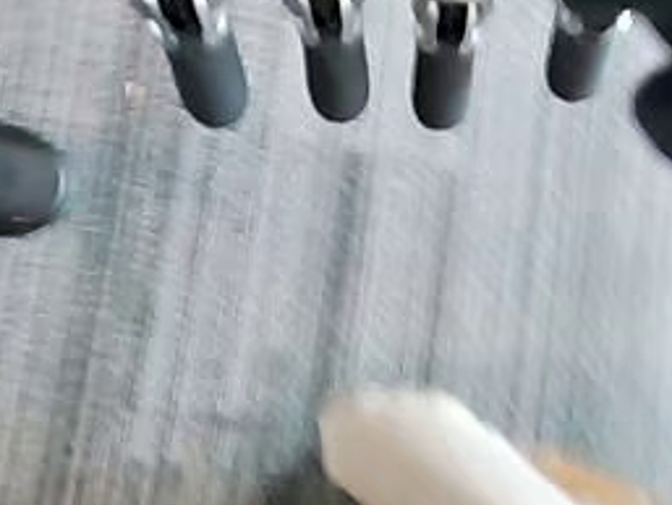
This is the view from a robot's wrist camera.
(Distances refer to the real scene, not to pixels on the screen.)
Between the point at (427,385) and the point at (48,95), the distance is 31 centimetres.
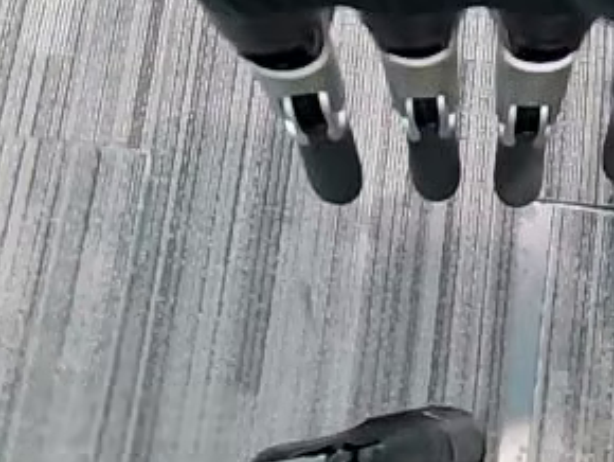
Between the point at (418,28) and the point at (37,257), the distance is 52 centimetres.
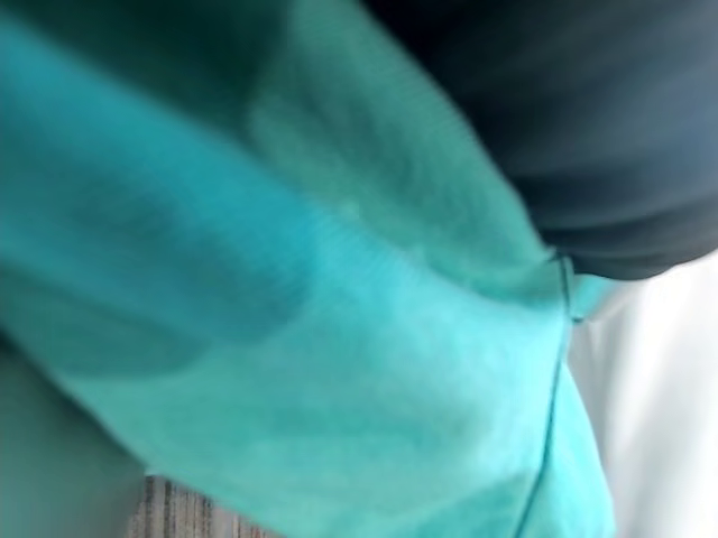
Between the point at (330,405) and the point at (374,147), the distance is 5 centimetres.
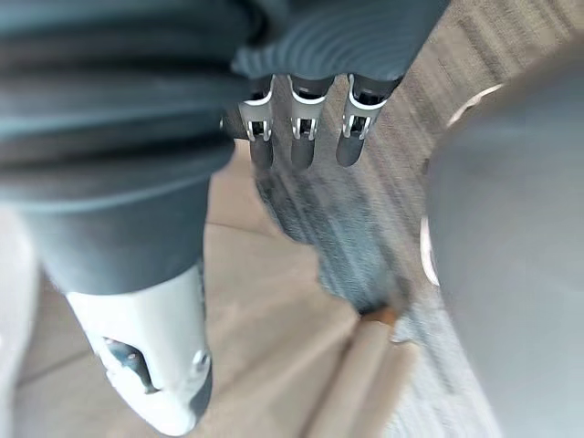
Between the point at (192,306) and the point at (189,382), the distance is 2 centimetres.
